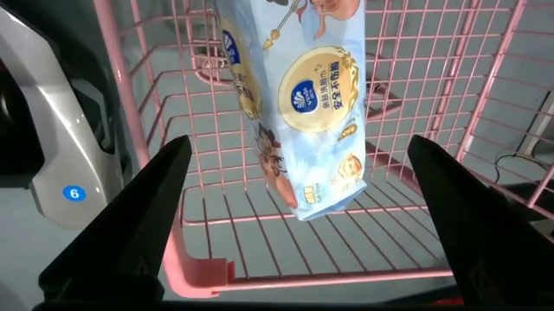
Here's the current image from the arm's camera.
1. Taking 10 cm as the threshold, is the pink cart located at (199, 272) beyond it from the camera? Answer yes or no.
yes
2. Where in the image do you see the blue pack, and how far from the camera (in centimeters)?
(303, 95), 18.3 cm
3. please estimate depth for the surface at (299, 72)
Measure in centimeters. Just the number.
17.4
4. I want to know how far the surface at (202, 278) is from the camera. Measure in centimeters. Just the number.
22.6
